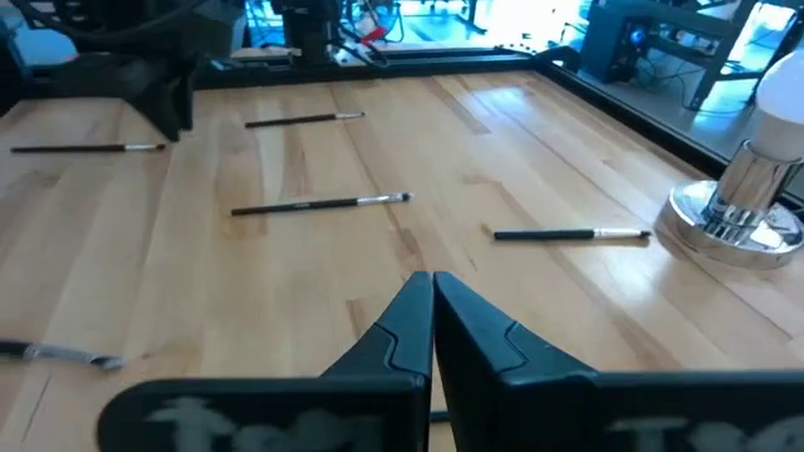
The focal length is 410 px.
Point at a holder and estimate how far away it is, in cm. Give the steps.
Position in the image: (724, 217)
Opposite edges: (719, 261), (759, 155)
Span in the image = √((759 - 719)² + (261 - 155)²) = 113 px
Real span ≈ 8.5 cm
Distance from the camera = focal length · real span / span in the image = 410 · 8.5 / 113 = 30.8 cm
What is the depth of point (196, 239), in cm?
31.5
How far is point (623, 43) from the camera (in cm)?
303.0
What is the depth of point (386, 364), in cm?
6.1
